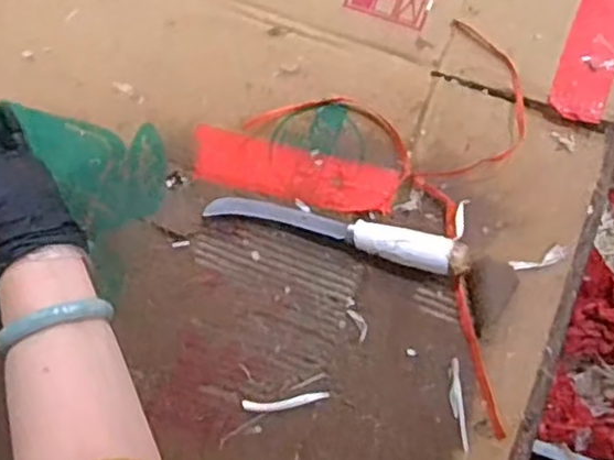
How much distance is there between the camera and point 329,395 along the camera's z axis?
0.548m

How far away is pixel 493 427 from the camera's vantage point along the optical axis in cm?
53.1

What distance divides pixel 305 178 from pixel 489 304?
0.174 metres

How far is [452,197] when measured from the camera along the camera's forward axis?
57.4 centimetres

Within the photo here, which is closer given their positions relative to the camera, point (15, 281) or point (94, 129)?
point (15, 281)

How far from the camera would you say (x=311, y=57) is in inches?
23.88

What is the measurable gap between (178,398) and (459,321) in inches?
8.69

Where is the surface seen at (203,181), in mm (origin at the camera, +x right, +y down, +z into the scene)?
(-83, -39, 592)

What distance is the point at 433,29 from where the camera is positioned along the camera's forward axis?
608 mm

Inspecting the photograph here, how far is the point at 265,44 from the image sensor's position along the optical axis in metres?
0.613

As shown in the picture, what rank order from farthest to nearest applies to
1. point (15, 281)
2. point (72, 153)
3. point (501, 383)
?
point (72, 153)
point (501, 383)
point (15, 281)

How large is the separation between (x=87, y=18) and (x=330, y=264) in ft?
0.966

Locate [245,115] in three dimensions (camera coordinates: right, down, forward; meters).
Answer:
(-0.050, -0.094, 0.601)

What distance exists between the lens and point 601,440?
1125 millimetres

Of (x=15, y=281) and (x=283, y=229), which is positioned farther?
(x=283, y=229)

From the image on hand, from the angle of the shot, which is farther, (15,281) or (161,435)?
(161,435)

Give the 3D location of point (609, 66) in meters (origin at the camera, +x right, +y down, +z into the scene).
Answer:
(0.244, -0.132, 0.584)

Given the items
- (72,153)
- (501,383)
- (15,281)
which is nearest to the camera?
(15,281)

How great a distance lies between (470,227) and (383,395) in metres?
0.146

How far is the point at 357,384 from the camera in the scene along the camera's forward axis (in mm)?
548

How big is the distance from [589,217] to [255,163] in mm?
270

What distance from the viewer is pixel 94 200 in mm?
586

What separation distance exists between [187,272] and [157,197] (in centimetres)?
6.6
